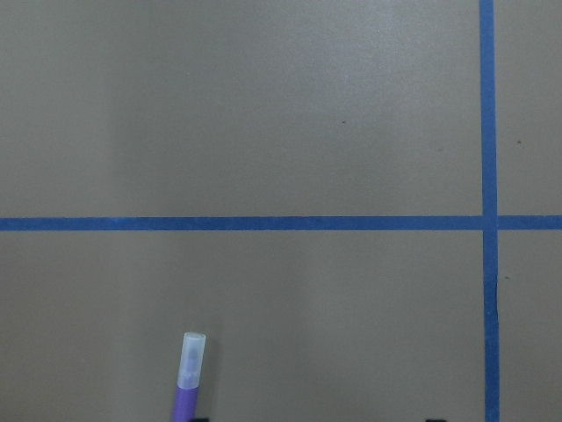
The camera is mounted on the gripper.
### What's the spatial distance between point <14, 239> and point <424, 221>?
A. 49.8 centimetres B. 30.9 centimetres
B

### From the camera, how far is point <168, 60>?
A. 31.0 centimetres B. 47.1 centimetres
A

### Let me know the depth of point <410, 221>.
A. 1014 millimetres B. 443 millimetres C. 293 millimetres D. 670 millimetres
C

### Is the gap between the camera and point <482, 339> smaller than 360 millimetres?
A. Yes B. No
A

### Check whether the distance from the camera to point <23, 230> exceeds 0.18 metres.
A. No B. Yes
B

